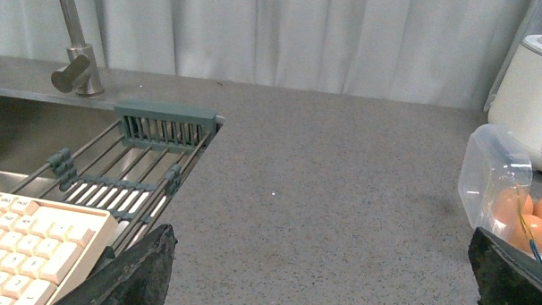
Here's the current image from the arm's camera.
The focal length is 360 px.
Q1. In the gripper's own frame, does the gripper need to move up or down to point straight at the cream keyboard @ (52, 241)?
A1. down

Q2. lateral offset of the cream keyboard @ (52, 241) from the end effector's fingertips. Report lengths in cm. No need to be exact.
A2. 22 to the left

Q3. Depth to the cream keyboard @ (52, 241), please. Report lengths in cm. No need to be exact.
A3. 32

